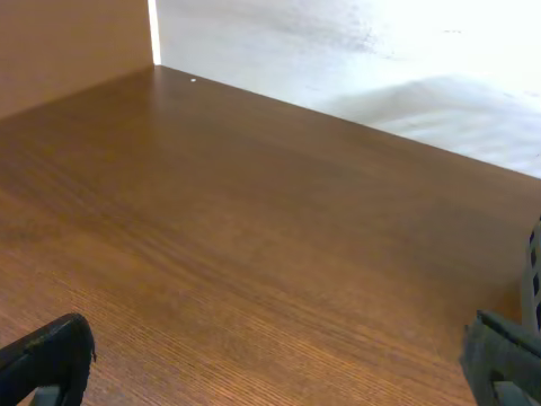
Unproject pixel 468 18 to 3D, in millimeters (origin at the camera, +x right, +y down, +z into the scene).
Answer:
(264, -246, 472)

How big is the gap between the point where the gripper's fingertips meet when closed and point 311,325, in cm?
21.7

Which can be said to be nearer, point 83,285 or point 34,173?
point 83,285

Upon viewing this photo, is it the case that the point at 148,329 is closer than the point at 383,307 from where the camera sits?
Yes

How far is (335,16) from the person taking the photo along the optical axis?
54.5 cm

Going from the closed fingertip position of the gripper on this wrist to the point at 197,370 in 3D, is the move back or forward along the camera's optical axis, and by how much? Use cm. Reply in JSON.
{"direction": "forward", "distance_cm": 16.6}

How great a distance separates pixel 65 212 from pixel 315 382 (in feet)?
0.96

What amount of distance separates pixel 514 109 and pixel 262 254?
1.390 ft

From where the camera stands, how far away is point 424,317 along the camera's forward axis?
1.030 ft

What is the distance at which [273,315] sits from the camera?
303 millimetres

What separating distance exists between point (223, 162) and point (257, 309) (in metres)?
0.23

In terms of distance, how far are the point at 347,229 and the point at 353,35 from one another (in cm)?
32.3

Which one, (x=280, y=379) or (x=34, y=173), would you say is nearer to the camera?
(x=280, y=379)

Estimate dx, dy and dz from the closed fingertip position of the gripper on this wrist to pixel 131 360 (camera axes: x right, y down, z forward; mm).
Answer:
(-103, 78, 169)

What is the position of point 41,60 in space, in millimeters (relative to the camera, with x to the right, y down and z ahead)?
(-328, -204, 537)

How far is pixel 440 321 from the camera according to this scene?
31.2 centimetres

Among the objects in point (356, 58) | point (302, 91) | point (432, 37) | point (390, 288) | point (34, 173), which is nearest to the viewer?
point (390, 288)

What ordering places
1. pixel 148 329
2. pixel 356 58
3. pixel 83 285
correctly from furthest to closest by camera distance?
1. pixel 356 58
2. pixel 83 285
3. pixel 148 329

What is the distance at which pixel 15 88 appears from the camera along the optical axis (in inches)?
20.42

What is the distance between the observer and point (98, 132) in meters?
0.51

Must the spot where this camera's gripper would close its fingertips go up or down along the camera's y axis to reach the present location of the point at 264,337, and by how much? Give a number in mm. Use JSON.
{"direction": "down", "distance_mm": 71}

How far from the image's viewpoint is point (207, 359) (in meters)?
0.27

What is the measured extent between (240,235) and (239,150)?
16.9cm

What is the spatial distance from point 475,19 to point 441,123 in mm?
147

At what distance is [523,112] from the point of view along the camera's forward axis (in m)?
0.50

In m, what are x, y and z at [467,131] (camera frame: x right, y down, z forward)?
(0.301, -0.109, 0.543)

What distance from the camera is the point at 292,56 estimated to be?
60.7 cm
